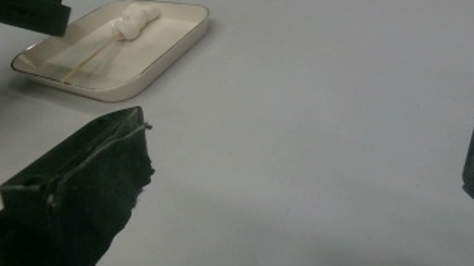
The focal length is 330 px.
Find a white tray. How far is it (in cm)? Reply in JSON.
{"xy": [132, 62], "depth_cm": 30.7}
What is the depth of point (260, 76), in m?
0.269
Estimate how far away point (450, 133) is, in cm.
20.1
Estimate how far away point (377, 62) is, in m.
0.265
